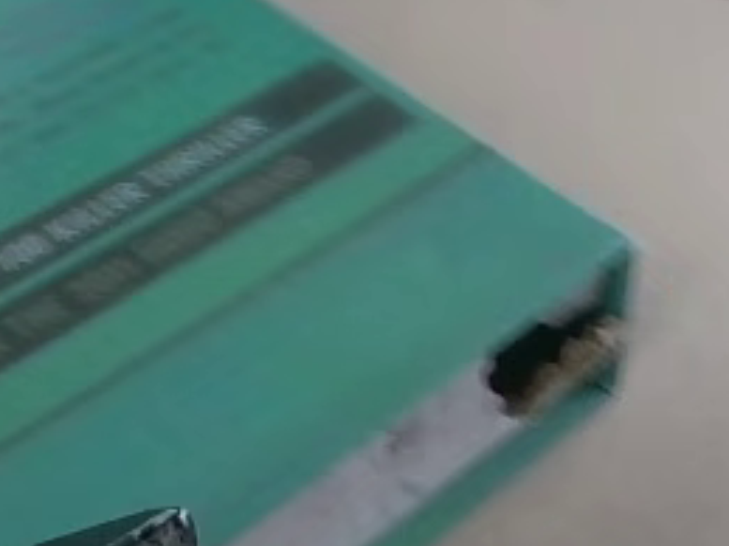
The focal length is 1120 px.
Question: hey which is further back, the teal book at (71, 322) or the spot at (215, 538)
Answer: The teal book at (71, 322).

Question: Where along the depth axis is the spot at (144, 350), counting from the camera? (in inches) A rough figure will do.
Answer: About 5 in.

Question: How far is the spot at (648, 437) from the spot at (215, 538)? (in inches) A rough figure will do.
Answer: About 2 in.

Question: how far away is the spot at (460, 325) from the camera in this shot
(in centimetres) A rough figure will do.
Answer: About 13 cm.

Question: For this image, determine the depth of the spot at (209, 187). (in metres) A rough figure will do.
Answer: About 0.15 m.

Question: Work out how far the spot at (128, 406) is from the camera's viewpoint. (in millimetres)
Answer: About 125 mm.

